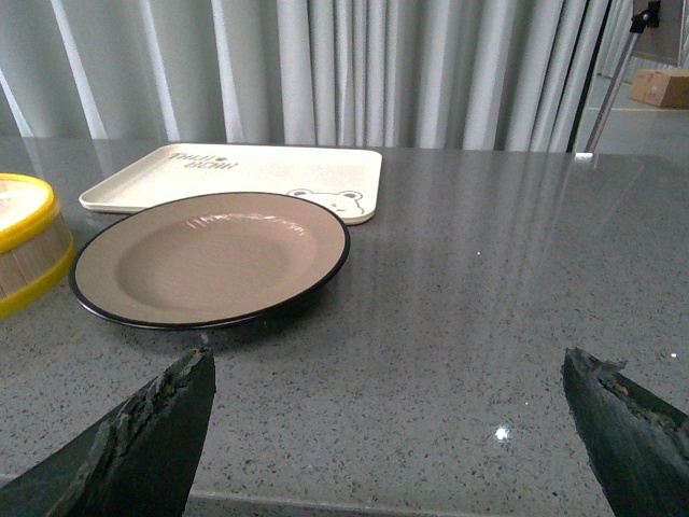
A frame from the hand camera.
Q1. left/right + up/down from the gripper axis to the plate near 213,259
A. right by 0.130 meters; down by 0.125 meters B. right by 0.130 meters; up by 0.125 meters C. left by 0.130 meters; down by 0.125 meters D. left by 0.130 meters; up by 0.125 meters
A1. C

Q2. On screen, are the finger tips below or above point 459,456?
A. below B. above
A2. B

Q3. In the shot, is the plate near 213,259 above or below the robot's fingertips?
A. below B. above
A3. B

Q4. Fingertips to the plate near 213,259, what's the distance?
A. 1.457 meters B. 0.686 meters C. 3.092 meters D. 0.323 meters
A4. D

